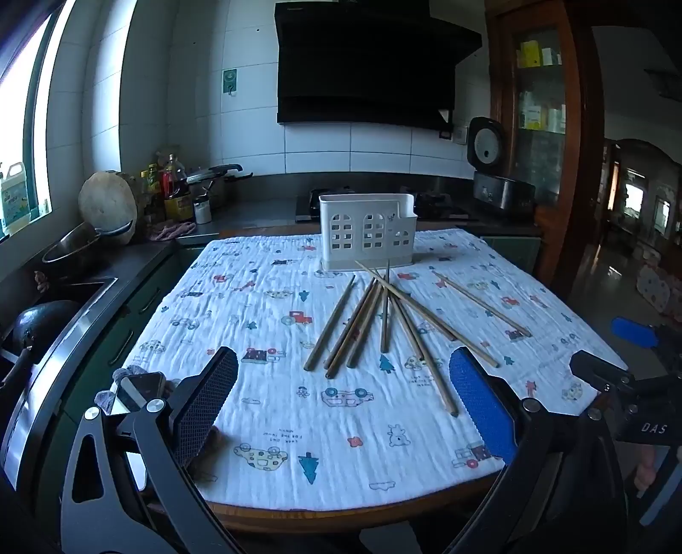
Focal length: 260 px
<question>Depth estimate for point column 274, row 445, please. Give it in inches.</question>
<answer>about 8.2 inches</answer>
<question>Looking from the camera, how much further away is point column 411, row 241 than point column 351, row 414 (inches)?</question>
<answer>about 11.5 inches</answer>
<question>Along the viewing direction, how far away is point column 419, row 454 (inches)?</question>
<answer>about 7.9 inches</answer>
<question>does the camera sit more than 80 inches from point column 385, row 147
Reply YES or NO.</question>
<answer>NO</answer>
<question>Which sits closer to the camera, point column 526, row 160 or point column 201, row 259, in this frame?</question>
<answer>point column 201, row 259</answer>
